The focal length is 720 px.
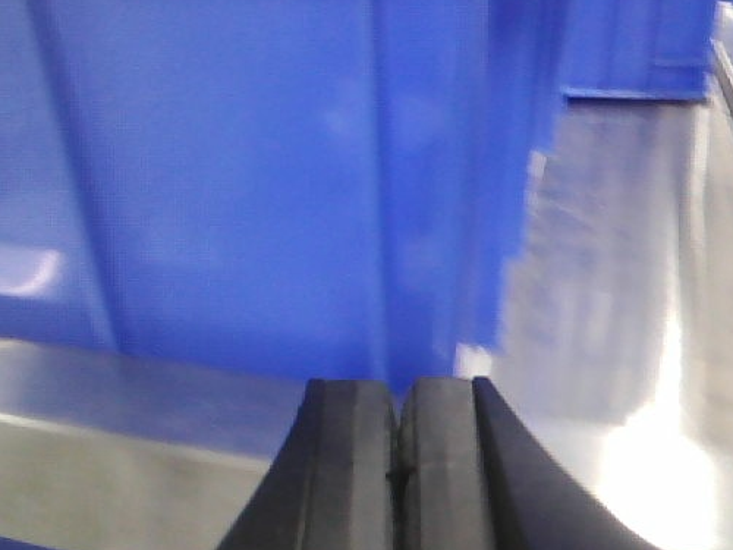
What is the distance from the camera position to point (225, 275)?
0.230 meters

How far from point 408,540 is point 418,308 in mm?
132

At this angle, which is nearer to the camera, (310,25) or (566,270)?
(310,25)

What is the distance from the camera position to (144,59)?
20.2cm

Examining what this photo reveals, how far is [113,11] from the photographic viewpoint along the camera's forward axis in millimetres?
197

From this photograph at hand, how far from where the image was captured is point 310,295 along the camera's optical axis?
0.731ft

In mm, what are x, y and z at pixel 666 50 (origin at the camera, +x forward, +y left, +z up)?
(511, -217, 162)

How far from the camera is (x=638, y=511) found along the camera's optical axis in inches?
7.12

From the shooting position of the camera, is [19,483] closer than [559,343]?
Yes

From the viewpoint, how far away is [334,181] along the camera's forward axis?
20.2cm

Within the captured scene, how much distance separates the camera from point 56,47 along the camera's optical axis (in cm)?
20.9

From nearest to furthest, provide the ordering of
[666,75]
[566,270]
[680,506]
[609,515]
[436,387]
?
[609,515] → [436,387] → [680,506] → [566,270] → [666,75]

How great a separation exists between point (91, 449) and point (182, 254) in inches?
2.46

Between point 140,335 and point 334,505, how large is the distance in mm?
184

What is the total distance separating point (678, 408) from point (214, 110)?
17.1cm

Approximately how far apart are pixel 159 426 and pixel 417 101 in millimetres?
119

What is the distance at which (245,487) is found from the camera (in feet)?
0.673

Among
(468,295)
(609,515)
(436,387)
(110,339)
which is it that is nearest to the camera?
(609,515)

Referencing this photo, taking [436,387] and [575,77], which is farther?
[575,77]

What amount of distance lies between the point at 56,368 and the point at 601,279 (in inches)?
8.42

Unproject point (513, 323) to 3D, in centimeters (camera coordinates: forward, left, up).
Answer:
(28.1, -5.7, -1.9)

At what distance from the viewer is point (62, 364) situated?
0.822 ft

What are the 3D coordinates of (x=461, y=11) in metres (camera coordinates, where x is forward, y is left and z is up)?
(0.169, -0.022, 0.063)
